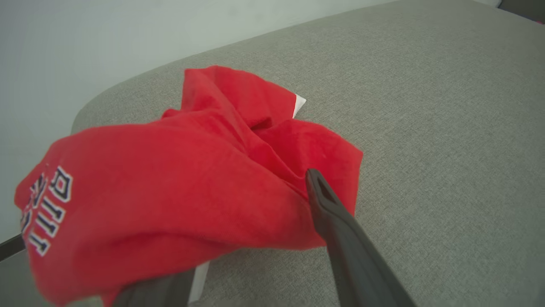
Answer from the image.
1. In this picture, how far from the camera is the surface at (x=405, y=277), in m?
0.135 metres
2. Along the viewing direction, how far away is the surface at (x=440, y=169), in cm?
17.4 centimetres
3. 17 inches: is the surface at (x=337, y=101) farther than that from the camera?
Nope
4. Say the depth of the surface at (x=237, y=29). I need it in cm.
38.2 centimetres
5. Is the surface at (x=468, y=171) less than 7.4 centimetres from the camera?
Nope
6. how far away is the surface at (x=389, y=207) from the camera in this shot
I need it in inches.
6.2 inches
